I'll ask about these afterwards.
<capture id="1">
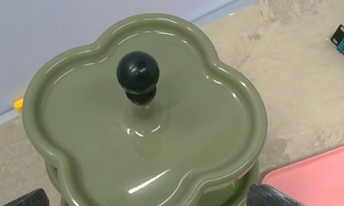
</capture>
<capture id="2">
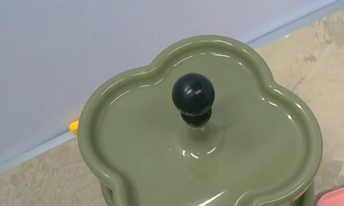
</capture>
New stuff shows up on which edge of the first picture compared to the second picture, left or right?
Right
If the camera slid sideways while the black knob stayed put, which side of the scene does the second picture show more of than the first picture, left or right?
Left
